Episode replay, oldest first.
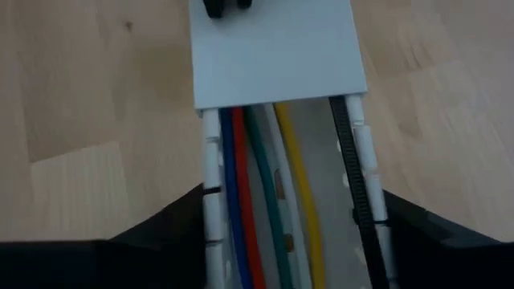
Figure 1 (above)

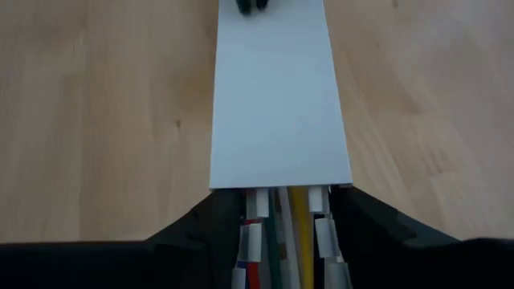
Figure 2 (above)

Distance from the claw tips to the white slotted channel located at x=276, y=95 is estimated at 39 mm.
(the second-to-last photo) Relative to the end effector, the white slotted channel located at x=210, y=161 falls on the left.
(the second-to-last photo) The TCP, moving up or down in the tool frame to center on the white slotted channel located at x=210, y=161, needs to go 24 mm up.
